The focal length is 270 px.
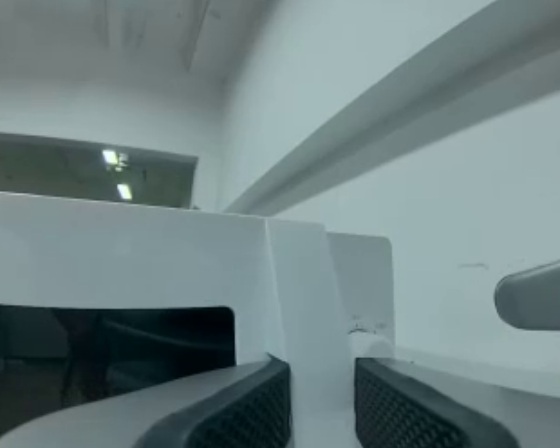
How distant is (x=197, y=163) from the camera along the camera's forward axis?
2.63 m

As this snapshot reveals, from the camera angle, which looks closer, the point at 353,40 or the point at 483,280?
the point at 483,280

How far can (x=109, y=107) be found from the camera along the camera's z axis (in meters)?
2.35

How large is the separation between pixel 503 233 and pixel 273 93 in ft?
4.02

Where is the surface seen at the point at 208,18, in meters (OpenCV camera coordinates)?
(-0.645, -1.706, 1.989)

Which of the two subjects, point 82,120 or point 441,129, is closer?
point 441,129

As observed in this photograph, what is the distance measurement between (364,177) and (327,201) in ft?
0.77

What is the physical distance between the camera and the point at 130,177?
413.2 centimetres

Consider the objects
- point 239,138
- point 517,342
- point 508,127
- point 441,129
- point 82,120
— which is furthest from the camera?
point 82,120

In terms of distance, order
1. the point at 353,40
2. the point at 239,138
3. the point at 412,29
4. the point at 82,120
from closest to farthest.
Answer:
the point at 412,29, the point at 353,40, the point at 239,138, the point at 82,120

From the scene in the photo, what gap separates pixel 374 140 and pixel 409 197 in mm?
261

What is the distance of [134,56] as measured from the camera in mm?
2494

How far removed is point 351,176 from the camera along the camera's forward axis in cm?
98.0

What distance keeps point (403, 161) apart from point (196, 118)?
244.8cm

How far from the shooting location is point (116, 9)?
1.91 meters

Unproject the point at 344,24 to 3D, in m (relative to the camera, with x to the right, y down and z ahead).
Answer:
(0.201, -0.694, 0.805)

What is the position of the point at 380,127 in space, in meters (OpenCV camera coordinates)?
(0.329, -0.328, 0.845)

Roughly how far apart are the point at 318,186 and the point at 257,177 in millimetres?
394

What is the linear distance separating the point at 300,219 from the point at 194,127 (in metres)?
1.90

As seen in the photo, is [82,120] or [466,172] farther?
[82,120]

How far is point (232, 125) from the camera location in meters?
2.11

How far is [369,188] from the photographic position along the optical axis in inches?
35.06

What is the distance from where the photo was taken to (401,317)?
0.72 m
